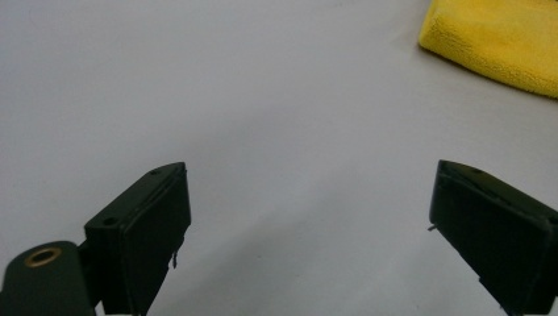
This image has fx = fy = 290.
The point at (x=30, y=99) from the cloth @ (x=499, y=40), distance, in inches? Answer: About 13.7 inches apart.
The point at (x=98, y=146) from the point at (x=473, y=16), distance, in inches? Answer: About 11.9 inches apart.
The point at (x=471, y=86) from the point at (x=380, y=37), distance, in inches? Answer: About 3.4 inches apart.
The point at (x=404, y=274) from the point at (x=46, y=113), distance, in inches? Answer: About 9.0 inches apart.
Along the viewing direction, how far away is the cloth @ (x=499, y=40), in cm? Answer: That's 22.7 centimeters.
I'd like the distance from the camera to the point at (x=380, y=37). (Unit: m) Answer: 0.255 meters from the camera.
